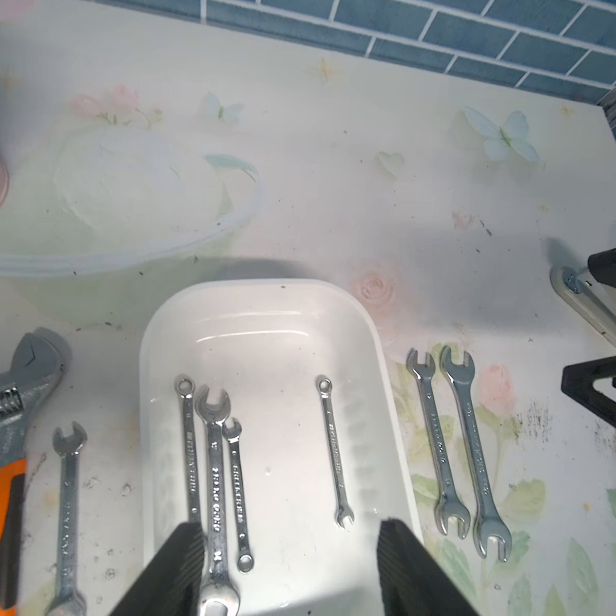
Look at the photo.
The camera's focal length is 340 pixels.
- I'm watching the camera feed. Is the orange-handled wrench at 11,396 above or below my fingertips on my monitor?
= Above
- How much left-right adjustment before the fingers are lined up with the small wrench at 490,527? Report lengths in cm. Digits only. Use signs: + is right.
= +17.4
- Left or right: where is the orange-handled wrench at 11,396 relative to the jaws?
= left
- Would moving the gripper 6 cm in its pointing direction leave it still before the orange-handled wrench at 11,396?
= Yes
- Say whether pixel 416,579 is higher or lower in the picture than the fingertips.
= Lower
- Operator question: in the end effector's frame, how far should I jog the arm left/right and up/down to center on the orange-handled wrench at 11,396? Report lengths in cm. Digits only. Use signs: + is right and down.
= -19.1, +5.7
